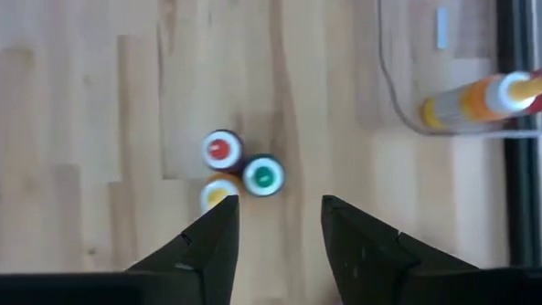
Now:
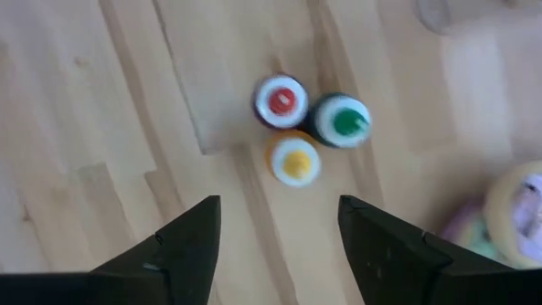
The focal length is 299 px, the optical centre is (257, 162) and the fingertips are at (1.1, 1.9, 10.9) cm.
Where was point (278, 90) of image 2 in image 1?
[219, 140]
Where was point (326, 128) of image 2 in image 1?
[249, 177]
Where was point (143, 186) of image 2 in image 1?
[104, 194]
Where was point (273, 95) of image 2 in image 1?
[214, 143]
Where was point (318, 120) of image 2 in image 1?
[245, 170]
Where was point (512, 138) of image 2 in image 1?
[418, 223]
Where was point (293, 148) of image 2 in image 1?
[220, 186]
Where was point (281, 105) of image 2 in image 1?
[217, 152]
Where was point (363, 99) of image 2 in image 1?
[302, 167]
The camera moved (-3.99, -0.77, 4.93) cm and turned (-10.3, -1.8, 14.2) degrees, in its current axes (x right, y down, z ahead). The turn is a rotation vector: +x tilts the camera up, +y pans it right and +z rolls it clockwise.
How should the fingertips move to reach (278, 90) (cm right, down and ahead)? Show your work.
Same point in image 1: (219, 140)
Lens distortion: small
Corrected for the turn = (219, 140) rotated by (10.3, 1.8, -14.2) degrees = (216, 95)
Parallax in x = 216 − 278 = -62 px
Pixels from centre = 216 − 257 = -41 px
Depth = (focal length × move right − pixels from centre × move ahead) / parallax = (299 × (-3.99) − (-41) × 4.93) / (-62) = (-1193.01 − (-202.13)) / (-62) = -990.88 / (-62) = 16.0 cm
Right of the camera = (x − centre x) × depth / focal length = (278 − 257) × 16.0 / 299 = 1.1 cm
Down from the camera = (y − centre y) × depth / focal length = (90 − 162) × 16.0 / 299 = -3.9 cm
From the fingertips = (right, down, depth) − fingertips = (1.1, -3.9, 16.0) − (1.1, 1.9, 10.9) = (0.0, -5.8, 5.1) cm
Between the fingers? no
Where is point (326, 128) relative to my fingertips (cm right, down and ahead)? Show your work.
Same point in image 1: (249, 177)
Lens distortion: small
Corrected for the turn = (249, 177) rotated by (10.3, 1.8, -14.2) degrees = (256, 124)
Parallax in x = 256 − 326 = -70 px
Pixels from centre = 256 − 257 = -1 px
Depth = (focal length × move right − pixels from centre × move ahead) / parallax = (299 × (-3.99) − (-1) × 4.93) / (-70) = (-1193.01 − (-4.93)) / (-70) = -1188.08 / (-70) = 17.0 cm
Right of the camera = (x − centre x) × depth / focal length = (326 − 257) × 17.0 / 299 = 3.9 cm
Down from the camera = (y − centre y) × depth / focal length = (128 − 162) × 17.0 / 299 = -1.9 cm
From the fingertips = (right, down, depth) − fingertips = (3.9, -1.9, 17.0) − (1.1, 1.9, 10.9) = (2.8, -3.8, 6.1) cm
Between the fingers? no
